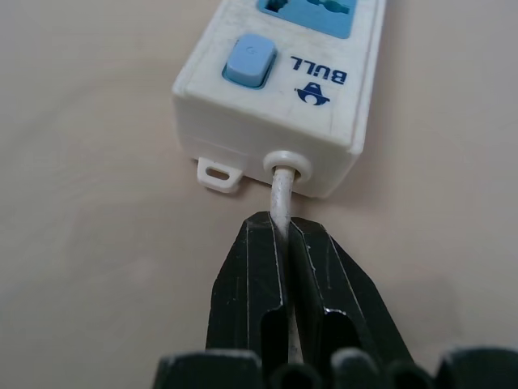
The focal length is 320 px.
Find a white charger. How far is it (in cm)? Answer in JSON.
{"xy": [272, 89], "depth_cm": 9.6}
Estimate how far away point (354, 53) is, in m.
0.116
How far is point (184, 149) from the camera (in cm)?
11.0
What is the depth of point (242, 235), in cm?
8.1
